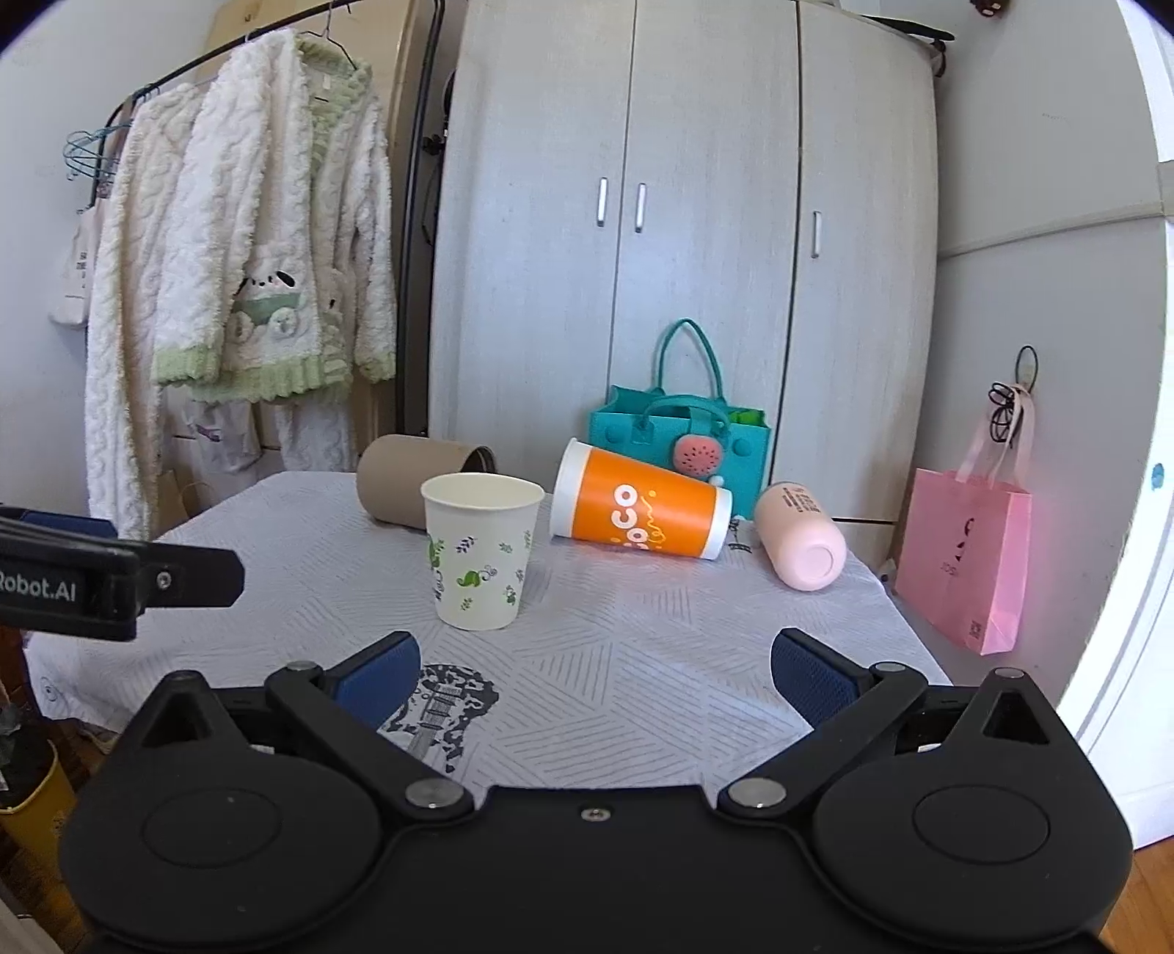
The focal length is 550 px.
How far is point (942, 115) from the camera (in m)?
0.82
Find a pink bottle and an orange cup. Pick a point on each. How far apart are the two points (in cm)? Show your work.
Pink bottle: pixel (805, 544), depth: about 38.2 cm
Orange cup: pixel (609, 498), depth: about 41.1 cm
Gap in the image plane: about 14.8 cm
Depth gap = 41.1 - 38.2 = 2.9 cm
Total distance = sqrt(gap in the image plane^2 + depth gap^2) = sqrt(14.8^2 + 2.9^2) = 15.1 cm
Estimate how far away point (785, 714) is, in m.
0.26
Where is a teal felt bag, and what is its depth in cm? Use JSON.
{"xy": [642, 425], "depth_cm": 85.6}
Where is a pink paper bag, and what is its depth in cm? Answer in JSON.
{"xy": [968, 531], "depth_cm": 76.7}
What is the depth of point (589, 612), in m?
0.35
